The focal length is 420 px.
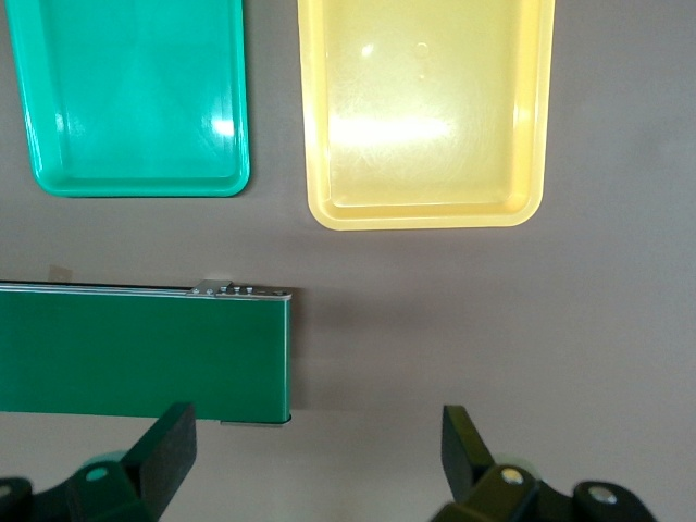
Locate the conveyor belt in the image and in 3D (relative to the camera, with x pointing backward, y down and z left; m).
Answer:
(141,350), at (-0.476, 0.100, 0.238)

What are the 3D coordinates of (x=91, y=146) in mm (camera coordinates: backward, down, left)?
(-496, -138, 308)

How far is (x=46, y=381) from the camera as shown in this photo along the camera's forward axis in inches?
19.10

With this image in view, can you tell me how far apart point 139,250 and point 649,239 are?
62.4cm

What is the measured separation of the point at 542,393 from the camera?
1.797 ft

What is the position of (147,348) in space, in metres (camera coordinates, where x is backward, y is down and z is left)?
(-0.475, 0.098, 0.231)

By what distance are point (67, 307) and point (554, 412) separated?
2.004 ft

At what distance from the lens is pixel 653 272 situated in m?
0.51

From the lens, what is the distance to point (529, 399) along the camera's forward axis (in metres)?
0.55

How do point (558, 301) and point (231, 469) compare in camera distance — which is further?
point (231, 469)

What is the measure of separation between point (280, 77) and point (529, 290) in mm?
390

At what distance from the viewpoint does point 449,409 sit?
14.4 cm

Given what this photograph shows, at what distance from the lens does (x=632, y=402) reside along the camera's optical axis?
1.800 feet

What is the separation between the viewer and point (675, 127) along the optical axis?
476mm

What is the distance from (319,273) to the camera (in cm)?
52.1

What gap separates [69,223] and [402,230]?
41.2 centimetres

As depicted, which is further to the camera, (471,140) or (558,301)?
(558,301)

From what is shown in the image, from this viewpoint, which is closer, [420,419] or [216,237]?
[216,237]
